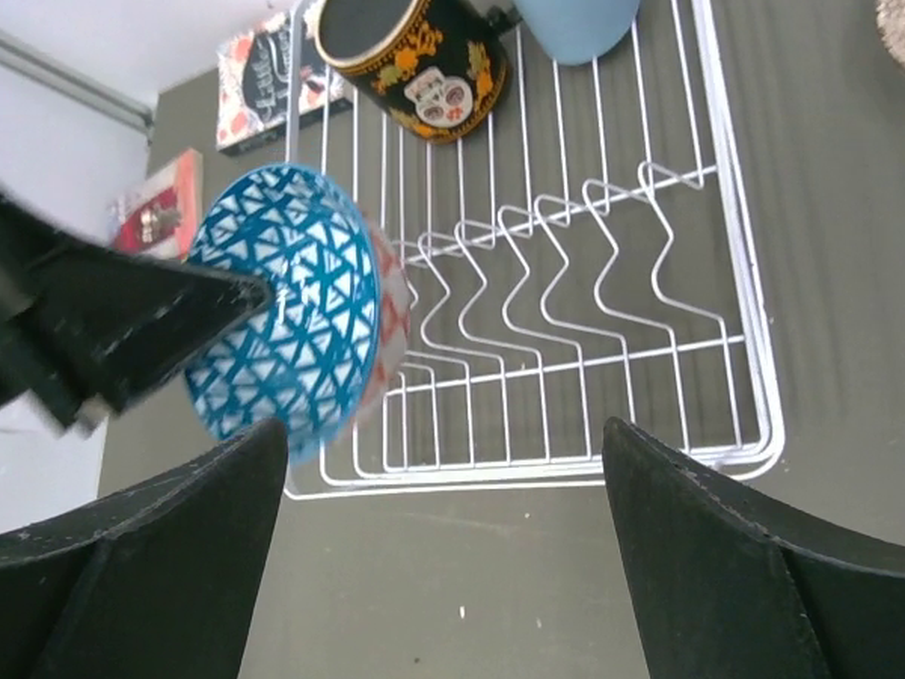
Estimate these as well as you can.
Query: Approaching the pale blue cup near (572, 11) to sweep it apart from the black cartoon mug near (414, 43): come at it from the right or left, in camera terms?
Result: Left
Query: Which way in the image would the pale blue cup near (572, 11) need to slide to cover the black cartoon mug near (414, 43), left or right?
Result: Left
